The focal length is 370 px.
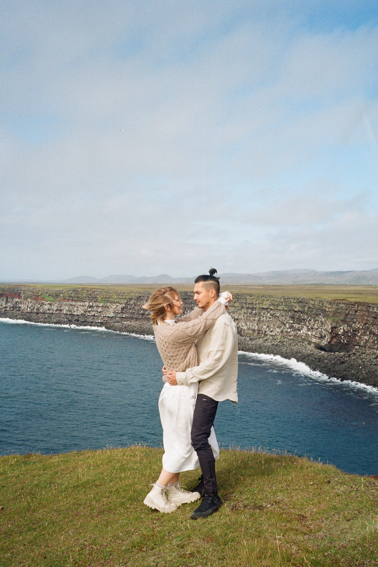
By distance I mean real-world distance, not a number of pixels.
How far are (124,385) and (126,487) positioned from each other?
37477 mm

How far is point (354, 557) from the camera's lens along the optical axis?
5.35m

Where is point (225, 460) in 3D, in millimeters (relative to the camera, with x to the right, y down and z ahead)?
(1085, 5298, 11219)

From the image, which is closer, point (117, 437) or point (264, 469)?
point (264, 469)

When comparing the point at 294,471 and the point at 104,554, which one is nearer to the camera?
the point at 104,554

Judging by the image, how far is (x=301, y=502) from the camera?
7.39 m

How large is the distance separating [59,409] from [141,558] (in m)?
32.7

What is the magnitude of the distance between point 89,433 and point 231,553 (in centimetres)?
2668

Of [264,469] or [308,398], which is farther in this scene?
[308,398]

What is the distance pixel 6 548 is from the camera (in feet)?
22.2

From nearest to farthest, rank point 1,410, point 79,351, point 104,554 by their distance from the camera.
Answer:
point 104,554, point 1,410, point 79,351

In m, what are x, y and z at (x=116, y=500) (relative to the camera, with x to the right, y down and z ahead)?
(-1.62, 4.84, 8.34)

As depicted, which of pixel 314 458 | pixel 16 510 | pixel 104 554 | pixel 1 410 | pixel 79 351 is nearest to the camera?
pixel 104 554

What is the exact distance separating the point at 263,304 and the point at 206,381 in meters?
74.4

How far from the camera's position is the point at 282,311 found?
75.6 meters

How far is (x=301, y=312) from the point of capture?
7194 centimetres

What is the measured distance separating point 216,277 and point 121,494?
5.54m

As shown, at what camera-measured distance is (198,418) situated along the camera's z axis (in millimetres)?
6957

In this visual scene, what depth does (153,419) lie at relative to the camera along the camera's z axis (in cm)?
3353

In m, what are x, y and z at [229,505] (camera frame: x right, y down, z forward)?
(0.80, 4.35, 7.35)

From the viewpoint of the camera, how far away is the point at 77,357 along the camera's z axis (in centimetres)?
6159

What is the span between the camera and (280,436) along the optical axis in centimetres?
3031

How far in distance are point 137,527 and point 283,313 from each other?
233 ft
